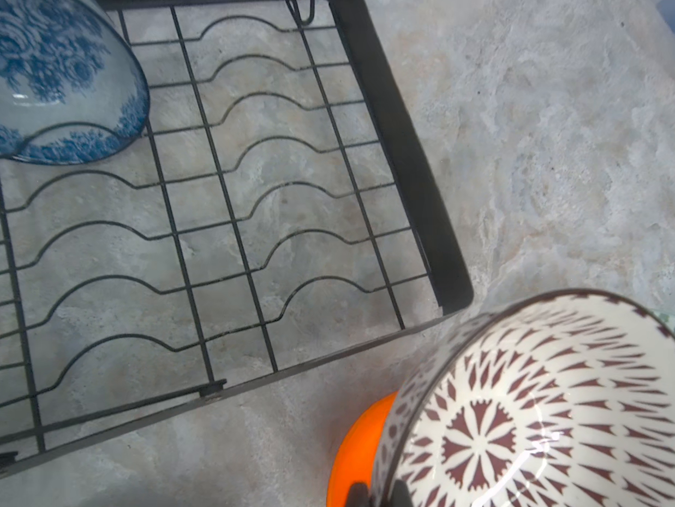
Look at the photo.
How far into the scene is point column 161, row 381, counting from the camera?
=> about 24.4 centimetres
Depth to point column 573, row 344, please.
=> about 11.4 centimetres
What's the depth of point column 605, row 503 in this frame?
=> about 11.7 centimetres
